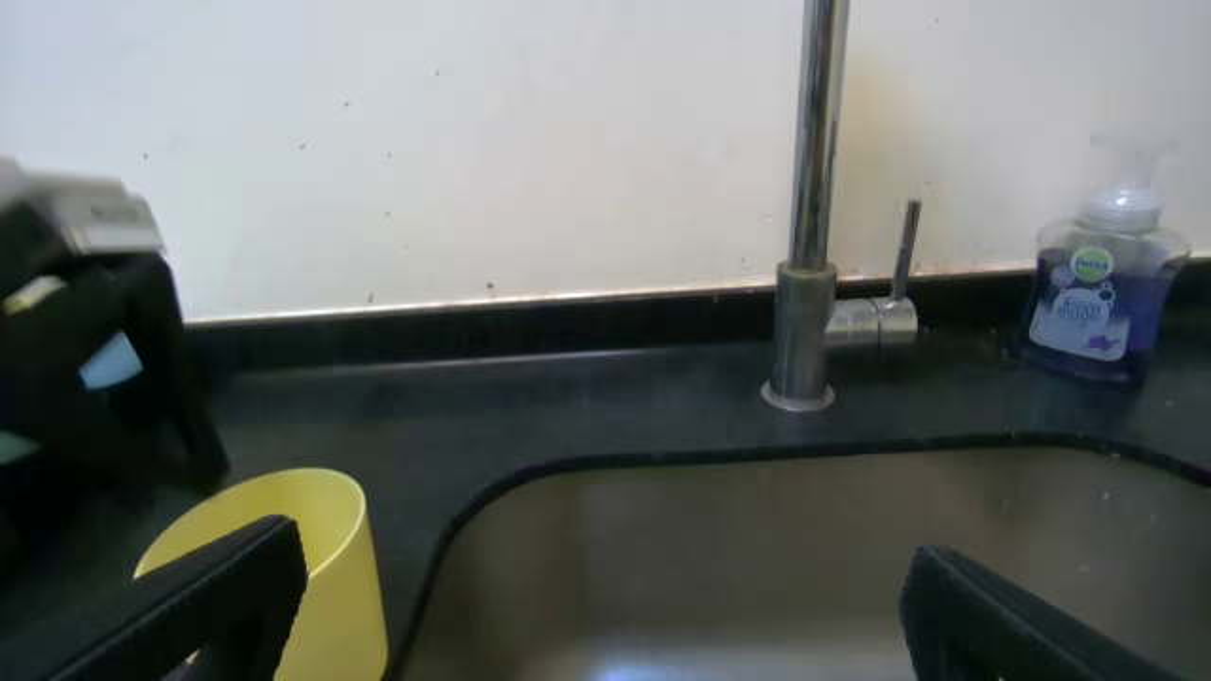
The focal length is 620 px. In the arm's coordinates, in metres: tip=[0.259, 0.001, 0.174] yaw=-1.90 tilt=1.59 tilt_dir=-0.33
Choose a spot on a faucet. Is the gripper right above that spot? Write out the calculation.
Faucet: at (822, 322)
Where the gripper would land: below the picture
Gap right in the picture: about 0.120 m
Gap up in the picture: about 0.281 m
Picture right, in the arm's axes = (cos(yaw), sin(yaw)) = (cos(-1.90), sin(-1.90)) = (-0.323, -0.946)
Picture up, in the arm's axes = (-sin(yaw), cos(yaw)) = (0.946, -0.323)
Move = gap right * picture right + gap up * picture up = 0.120 * (-0.323, -0.946) + 0.281 * (0.946, -0.323) = (0.227, -0.204) m
Target = tip + move = (0.259, 0.001) + (0.227, -0.204) = (0.486, -0.203) m
Length of the move = sqrt(0.227^2 + (-0.204)^2) = 0.305 m
Lined up (within 0.02 m)? 0.305 >= 0.02, so no
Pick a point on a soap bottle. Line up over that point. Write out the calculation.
Soap bottle: at (1111, 258)
Where the gripper would land: below the picture
Gap right in the picture: about 0.309 m
Gap up in the picture: about 0.309 m
Picture right, in the arm's axes = (cos(yaw), sin(yaw)) = (cos(-1.90), sin(-1.90)) = (-0.323, -0.946)
Picture up, in the arm's axes = (-sin(yaw), cos(yaw)) = (0.946, -0.323)
Move = gap right * picture right + gap up * picture up = 0.309 * (-0.323, -0.946) + 0.309 * (0.946, -0.323) = (0.193, -0.392) m
Target = tip + move = (0.259, 0.001) + (0.193, -0.392) = (0.452, -0.391) m
Length of the move = sqrt(0.193^2 + (-0.392)^2) = 0.437 m
Lined up before the move (within 0.02 m)? 0.437 >= 0.02, so no
